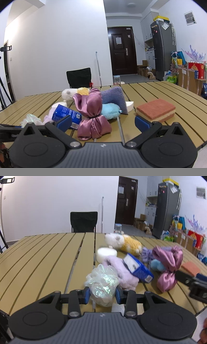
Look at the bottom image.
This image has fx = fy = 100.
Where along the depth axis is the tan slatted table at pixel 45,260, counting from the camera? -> 0.9 ft.
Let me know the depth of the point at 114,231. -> 6.0 ft.
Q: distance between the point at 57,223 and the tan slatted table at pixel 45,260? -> 5.3 ft.
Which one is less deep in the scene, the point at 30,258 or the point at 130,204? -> The point at 30,258.
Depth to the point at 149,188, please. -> 9.0 ft.
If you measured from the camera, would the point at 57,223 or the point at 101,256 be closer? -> The point at 101,256.
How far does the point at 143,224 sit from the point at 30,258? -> 11.9 ft.
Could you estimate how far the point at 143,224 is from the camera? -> 10.3 ft.
